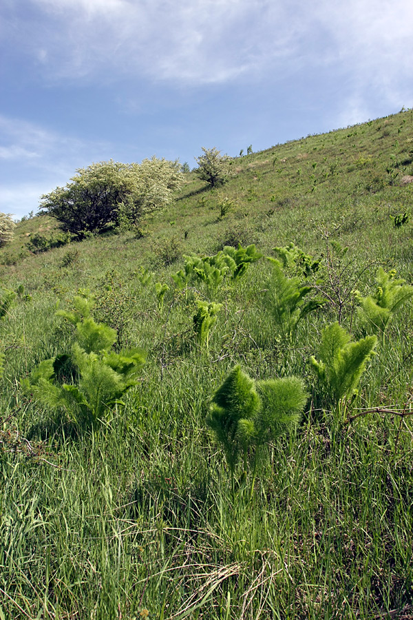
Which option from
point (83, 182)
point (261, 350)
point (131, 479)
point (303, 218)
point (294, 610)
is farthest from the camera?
point (83, 182)

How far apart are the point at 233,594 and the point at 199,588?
0.11 m

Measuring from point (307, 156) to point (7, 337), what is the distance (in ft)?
94.4

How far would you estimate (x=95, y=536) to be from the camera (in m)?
1.16

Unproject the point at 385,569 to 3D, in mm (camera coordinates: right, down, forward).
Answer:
(588, 853, 1043)

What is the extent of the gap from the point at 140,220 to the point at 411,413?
21.8 meters

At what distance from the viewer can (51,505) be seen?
131 centimetres

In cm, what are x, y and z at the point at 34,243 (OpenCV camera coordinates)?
(-1225, -472, 2252)

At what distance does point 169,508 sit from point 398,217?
7.83m

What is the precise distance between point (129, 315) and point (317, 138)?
119 ft

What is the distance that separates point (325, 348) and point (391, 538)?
2.86 feet

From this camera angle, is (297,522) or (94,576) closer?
(94,576)

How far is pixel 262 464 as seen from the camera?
1.38m

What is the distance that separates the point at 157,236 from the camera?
1536cm

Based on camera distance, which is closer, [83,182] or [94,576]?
[94,576]

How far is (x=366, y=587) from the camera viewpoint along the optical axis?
1014 millimetres

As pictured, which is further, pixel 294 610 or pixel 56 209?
pixel 56 209

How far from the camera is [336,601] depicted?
3.20 feet

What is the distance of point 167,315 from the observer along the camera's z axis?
13.2 ft

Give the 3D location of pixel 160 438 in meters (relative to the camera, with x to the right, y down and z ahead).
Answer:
(-0.26, 0.72, 1.78)

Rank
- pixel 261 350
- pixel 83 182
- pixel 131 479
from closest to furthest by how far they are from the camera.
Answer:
pixel 131 479 → pixel 261 350 → pixel 83 182

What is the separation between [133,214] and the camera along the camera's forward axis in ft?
70.0

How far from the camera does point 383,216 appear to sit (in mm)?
8586
